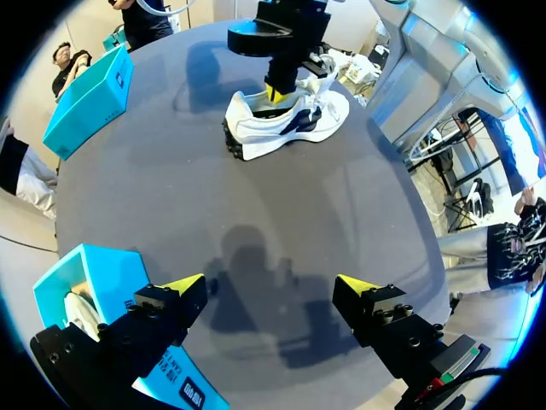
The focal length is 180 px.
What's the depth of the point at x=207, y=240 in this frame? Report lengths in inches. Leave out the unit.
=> 11.0
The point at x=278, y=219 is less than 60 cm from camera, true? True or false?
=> true
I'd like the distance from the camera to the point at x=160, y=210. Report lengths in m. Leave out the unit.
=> 0.282
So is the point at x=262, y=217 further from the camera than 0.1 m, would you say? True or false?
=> true
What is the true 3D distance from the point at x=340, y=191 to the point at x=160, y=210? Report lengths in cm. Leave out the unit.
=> 34.0
